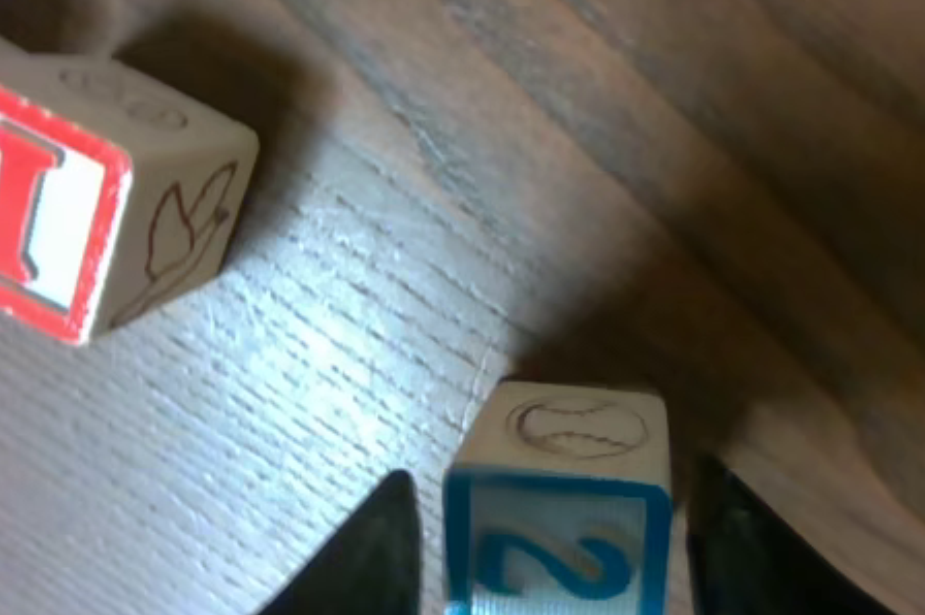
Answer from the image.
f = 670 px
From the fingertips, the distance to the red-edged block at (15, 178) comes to 0.082 m.
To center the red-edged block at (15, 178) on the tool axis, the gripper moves 0.066 m left and 0.047 m up.
